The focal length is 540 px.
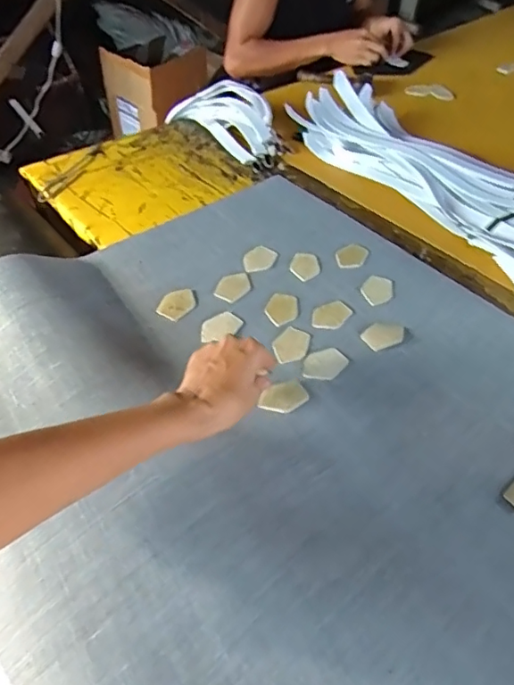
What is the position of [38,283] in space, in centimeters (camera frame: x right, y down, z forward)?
(-25.4, -6.9, 63.1)

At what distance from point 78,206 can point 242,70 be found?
745 mm

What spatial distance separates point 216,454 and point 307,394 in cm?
13.6

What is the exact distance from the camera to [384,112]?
3.400ft

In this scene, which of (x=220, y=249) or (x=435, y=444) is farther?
(x=220, y=249)

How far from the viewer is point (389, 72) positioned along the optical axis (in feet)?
4.191

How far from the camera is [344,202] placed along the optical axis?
0.862m

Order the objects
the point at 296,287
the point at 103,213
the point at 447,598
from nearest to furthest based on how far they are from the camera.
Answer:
the point at 447,598, the point at 296,287, the point at 103,213

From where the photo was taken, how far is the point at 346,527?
47.8 cm

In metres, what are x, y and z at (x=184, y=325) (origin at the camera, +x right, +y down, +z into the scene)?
(-0.088, -0.021, 0.654)

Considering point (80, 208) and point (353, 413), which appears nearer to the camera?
point (353, 413)

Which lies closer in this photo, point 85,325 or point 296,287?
point 85,325

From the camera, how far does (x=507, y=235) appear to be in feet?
2.512

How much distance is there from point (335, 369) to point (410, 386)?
8.6 cm

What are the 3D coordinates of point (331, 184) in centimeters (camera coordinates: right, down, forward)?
(12.5, -26.7, 90.4)

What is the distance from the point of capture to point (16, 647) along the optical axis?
1.358 ft

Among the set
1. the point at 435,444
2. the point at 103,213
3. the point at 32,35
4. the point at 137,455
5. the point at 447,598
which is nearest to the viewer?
the point at 137,455

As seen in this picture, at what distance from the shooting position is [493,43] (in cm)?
141.0

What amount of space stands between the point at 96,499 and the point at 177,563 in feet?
0.291

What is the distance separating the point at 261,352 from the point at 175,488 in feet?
0.457

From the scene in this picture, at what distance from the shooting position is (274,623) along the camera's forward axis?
41.9 centimetres

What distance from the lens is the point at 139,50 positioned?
2.588 meters

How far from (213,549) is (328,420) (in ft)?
0.612
